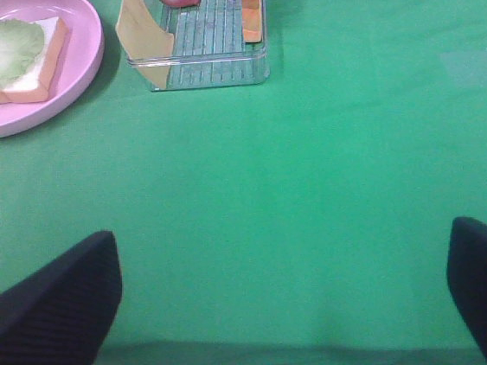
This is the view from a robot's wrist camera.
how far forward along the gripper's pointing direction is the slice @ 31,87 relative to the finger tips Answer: Roughly 0.314 meters.
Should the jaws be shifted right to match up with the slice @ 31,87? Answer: nope
